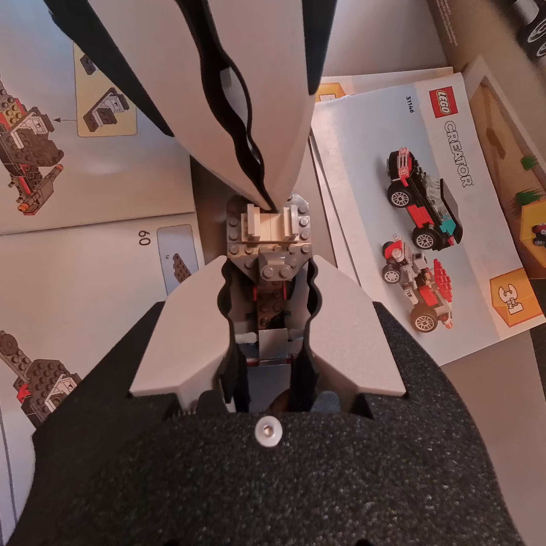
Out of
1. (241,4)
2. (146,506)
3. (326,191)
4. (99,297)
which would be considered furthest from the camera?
(326,191)

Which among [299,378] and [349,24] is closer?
[299,378]

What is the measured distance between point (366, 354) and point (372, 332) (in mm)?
11

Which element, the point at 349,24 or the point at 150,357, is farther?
the point at 349,24

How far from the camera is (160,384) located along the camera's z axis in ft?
0.206

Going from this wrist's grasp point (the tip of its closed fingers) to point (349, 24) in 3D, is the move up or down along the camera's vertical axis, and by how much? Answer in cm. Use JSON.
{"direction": "up", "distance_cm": 17.5}

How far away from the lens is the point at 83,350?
0.130 meters

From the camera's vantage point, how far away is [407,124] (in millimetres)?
167

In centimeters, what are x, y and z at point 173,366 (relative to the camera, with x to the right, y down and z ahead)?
(-2.9, 2.8, 6.8)

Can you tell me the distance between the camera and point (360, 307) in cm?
9.0

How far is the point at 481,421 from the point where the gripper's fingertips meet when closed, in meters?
0.188

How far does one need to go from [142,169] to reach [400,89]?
0.188m

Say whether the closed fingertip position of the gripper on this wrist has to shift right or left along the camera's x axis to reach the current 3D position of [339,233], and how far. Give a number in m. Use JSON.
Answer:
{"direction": "right", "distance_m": 0.047}

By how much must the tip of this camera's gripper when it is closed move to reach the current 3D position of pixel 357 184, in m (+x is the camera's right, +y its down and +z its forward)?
(0.061, -0.054, 0.015)

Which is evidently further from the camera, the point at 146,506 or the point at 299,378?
the point at 299,378

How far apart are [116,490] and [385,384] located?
2.53 inches

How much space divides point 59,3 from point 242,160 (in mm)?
69

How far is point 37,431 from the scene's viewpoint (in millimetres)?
125

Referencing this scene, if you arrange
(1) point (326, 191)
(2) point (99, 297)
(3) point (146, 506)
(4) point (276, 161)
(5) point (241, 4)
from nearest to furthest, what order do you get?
(3) point (146, 506)
(5) point (241, 4)
(4) point (276, 161)
(2) point (99, 297)
(1) point (326, 191)

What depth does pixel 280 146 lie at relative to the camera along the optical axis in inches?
3.70

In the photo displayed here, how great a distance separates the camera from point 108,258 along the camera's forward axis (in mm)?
135

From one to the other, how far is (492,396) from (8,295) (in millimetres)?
315

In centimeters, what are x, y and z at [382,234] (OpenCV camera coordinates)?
(7.7, -2.7, 16.0)

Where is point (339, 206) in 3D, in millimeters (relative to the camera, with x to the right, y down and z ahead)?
(45, -46, 157)

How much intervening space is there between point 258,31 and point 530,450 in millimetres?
292

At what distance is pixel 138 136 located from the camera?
0.464 ft

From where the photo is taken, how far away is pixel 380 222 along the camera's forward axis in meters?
0.160
